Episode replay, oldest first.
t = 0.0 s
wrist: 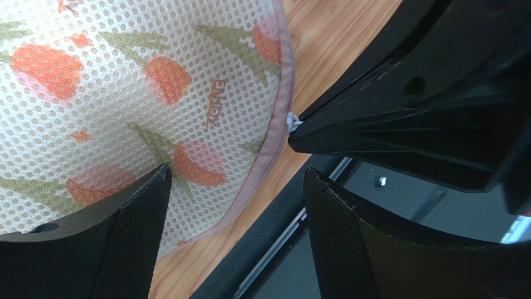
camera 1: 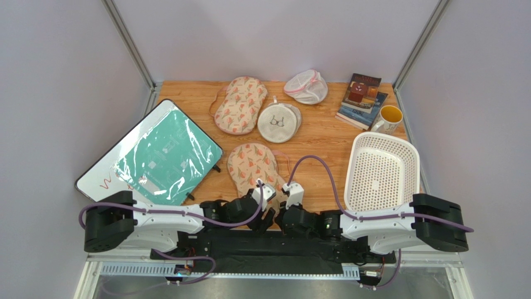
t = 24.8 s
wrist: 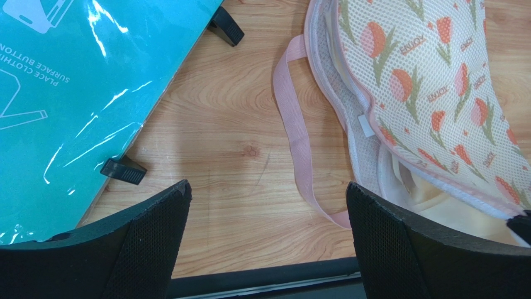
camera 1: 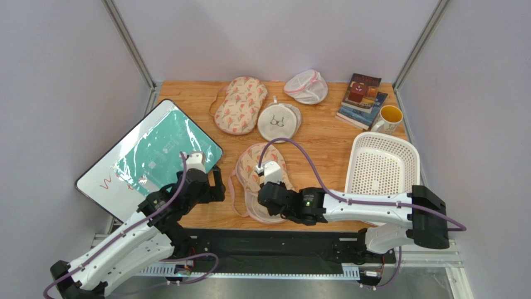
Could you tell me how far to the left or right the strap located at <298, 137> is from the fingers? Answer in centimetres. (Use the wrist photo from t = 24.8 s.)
Should be 2.9 centimeters to the right.

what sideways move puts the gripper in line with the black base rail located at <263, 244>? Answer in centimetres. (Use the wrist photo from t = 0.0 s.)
Roughly 1.7 centimeters to the right for the black base rail located at <263, 244>.

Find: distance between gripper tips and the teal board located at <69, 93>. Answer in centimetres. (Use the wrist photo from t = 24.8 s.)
About 14.3 centimeters.

